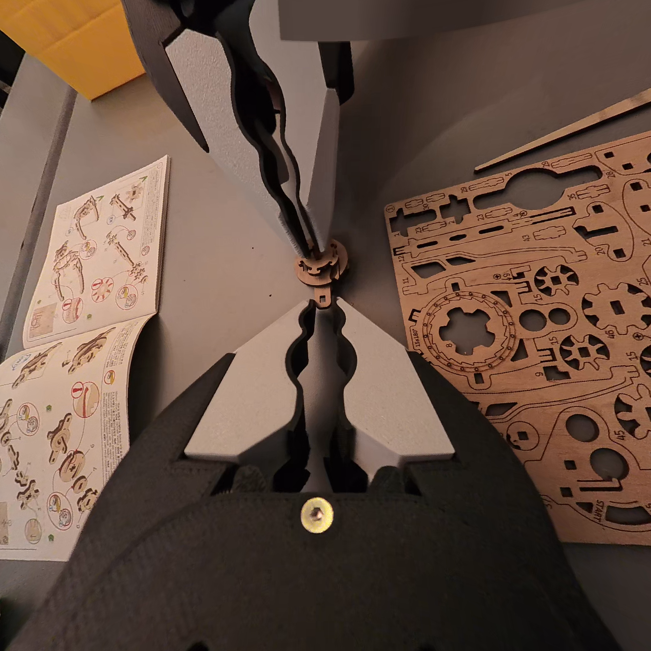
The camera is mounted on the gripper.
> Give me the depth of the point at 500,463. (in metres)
approximately 0.062m
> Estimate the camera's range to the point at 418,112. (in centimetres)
approximately 17.6cm
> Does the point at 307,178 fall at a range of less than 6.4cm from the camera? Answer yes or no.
no
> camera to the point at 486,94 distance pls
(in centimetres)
approximately 16.4cm
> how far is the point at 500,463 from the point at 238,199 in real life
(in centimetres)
approximately 21.7cm
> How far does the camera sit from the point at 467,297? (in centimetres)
approximately 13.4cm
